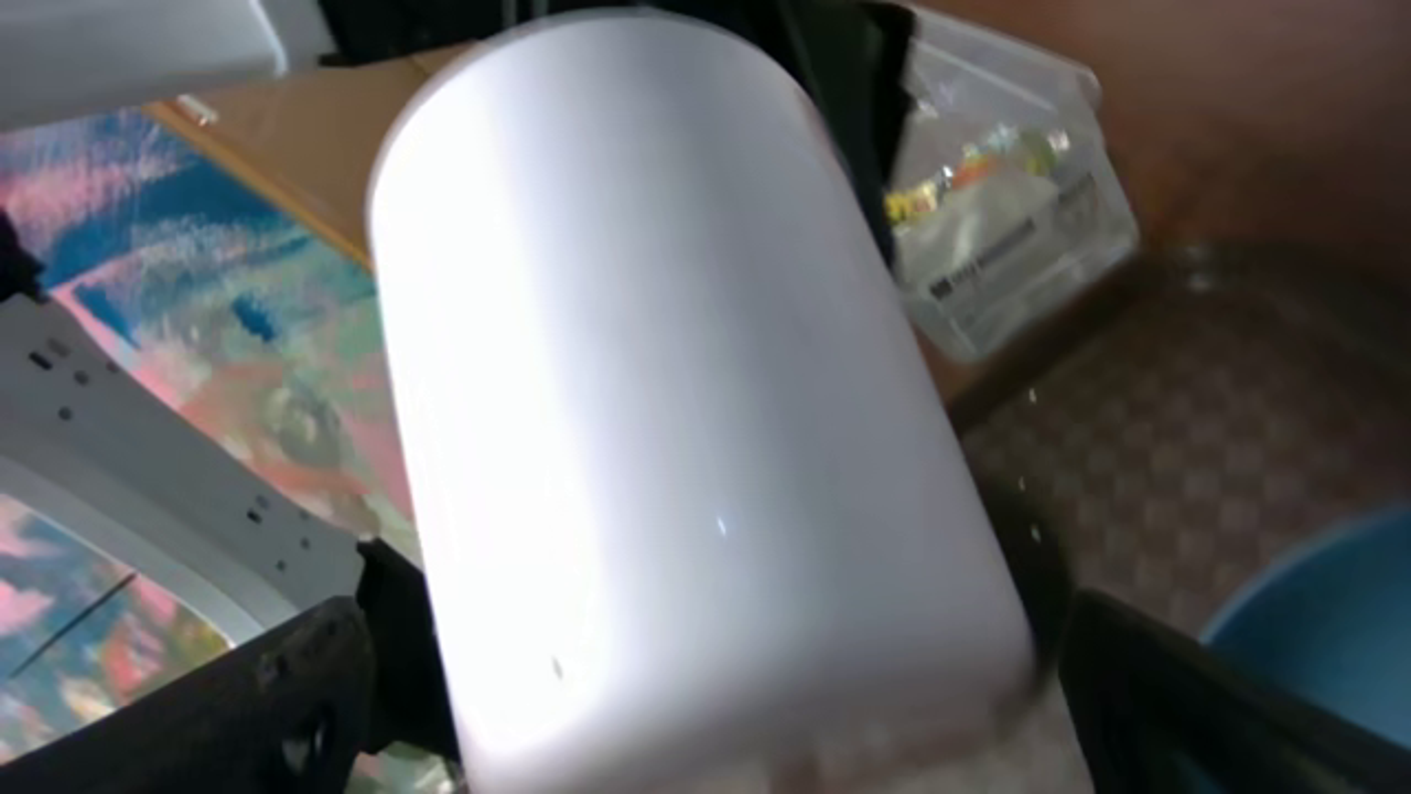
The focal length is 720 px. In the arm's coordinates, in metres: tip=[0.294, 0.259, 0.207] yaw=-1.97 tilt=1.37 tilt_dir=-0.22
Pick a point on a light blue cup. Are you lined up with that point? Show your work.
Light blue cup: pixel (1310, 629)
Spot straight below the gripper: (697, 656)
Offset right in the picture ~ 0.066 m
Offset up in the picture ~ 0.059 m
Picture right, in the arm's axes = (cos(yaw), sin(yaw)) = (cos(-1.97), sin(-1.97)) = (-0.389, -0.921)
Picture up, in the arm's axes = (-sin(yaw), cos(yaw)) = (0.921, -0.389)
Move = offset right * picture right + offset up * picture up = 0.066 * (-0.389, -0.921) + 0.059 * (0.921, -0.389) = (0.029, -0.084) m
New position = tip + move = (0.294, 0.259) + (0.029, -0.084) = (0.323, 0.175) m
Distance to move = sqrt(0.029**2 + (-0.084)**2) = 0.089 m
Lined up (within 0.02 m)? 0.089 >= 0.02, so no
